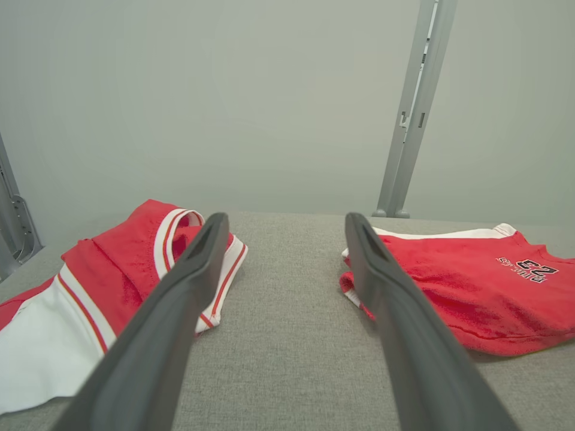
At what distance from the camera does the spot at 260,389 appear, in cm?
22.0 centimeters
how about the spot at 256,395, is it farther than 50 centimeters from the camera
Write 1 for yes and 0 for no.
0
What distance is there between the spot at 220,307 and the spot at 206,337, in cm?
3.1 centimeters
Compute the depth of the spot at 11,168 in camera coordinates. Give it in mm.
697 millimeters
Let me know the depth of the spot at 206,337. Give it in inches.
10.0 inches
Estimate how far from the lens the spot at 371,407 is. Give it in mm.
215 millimeters
